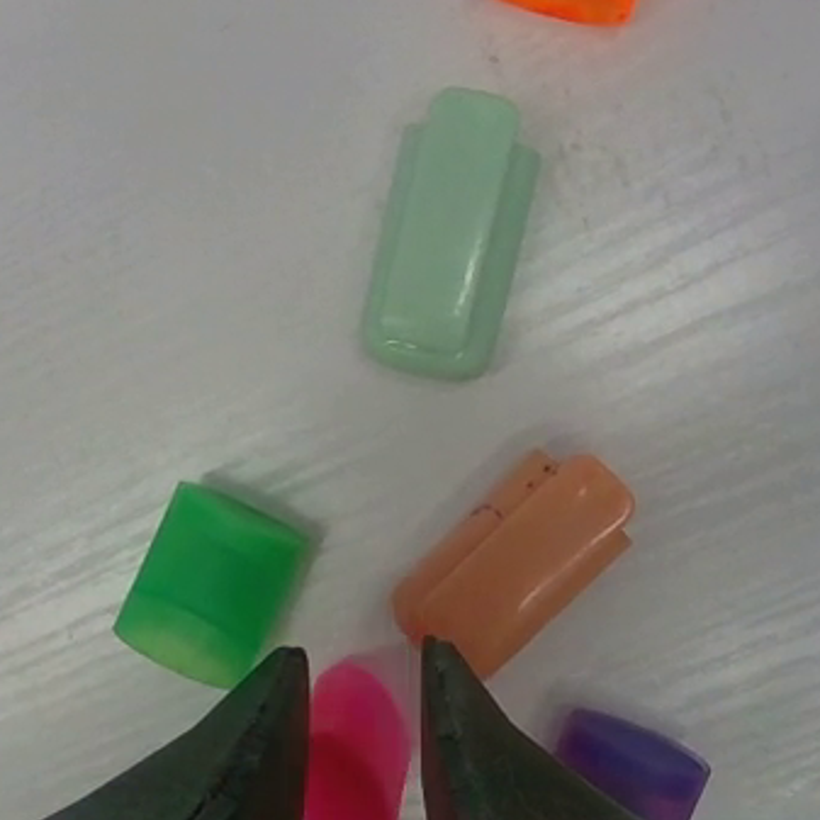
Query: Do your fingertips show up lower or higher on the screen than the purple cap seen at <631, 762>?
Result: higher
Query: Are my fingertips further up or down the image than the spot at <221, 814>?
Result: up
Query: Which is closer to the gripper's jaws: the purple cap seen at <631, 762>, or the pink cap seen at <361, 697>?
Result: the pink cap
